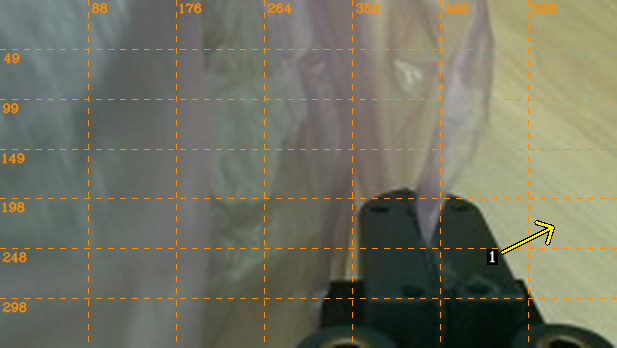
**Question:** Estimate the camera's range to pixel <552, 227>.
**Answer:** approximately 26.3 centimetres

